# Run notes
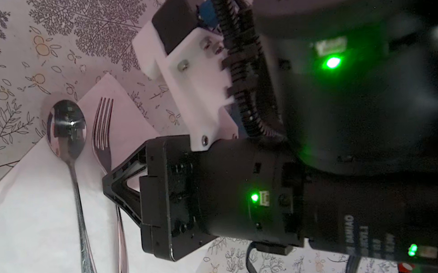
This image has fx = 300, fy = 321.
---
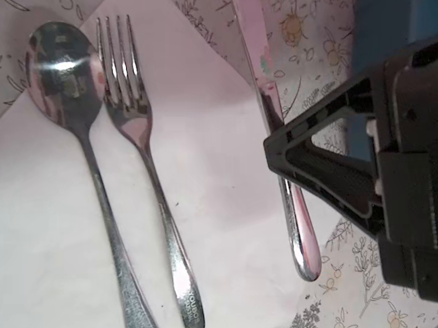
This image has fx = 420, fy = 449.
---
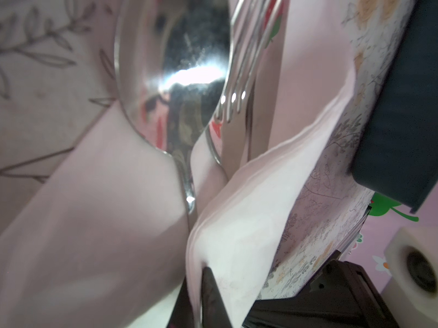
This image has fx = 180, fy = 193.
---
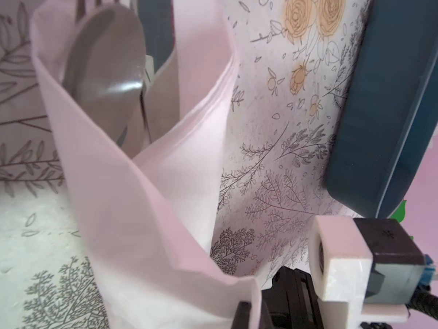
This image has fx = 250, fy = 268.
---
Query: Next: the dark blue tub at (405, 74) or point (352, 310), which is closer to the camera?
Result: Point (352, 310).
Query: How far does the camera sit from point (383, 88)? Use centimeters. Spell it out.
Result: Twenty centimetres.
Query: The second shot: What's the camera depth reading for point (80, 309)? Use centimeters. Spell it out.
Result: Twenty-two centimetres.
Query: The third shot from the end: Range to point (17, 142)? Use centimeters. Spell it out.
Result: Twenty-one centimetres.
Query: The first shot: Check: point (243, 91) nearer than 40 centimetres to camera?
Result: Yes.
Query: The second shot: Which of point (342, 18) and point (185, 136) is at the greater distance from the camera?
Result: Point (342, 18).
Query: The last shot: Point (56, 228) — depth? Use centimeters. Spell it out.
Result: Eleven centimetres.
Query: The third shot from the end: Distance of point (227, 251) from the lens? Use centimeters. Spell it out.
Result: Twenty-six centimetres.
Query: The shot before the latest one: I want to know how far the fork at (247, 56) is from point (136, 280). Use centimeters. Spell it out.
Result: Ten centimetres.
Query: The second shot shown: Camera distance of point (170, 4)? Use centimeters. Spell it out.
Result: Twenty-five centimetres.
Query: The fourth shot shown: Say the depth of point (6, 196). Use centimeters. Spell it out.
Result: Ten centimetres.
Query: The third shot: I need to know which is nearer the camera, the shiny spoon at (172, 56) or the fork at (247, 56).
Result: The shiny spoon.
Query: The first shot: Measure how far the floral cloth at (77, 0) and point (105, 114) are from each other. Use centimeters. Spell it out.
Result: Ten centimetres.
